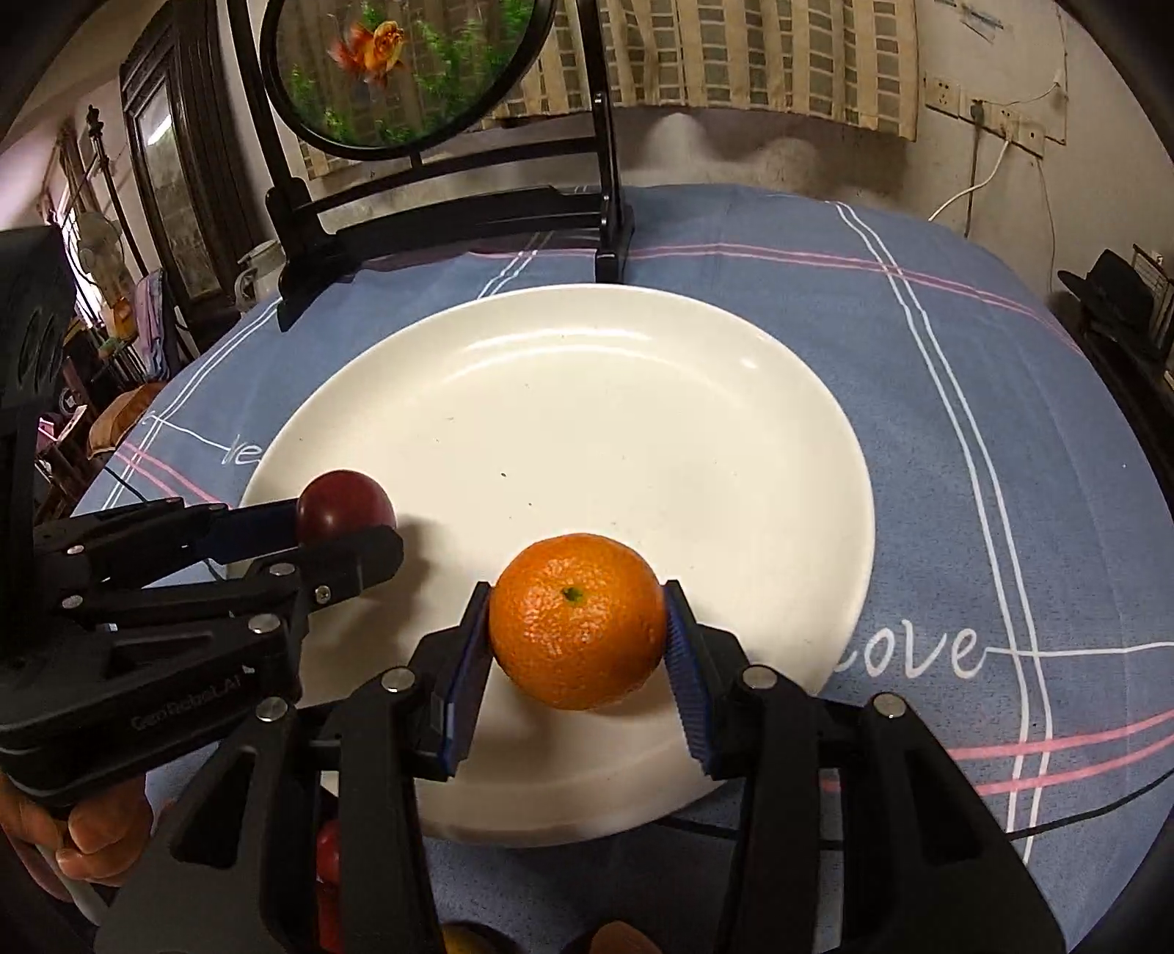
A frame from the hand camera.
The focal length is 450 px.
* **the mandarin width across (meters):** 0.04
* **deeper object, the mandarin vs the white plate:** white plate
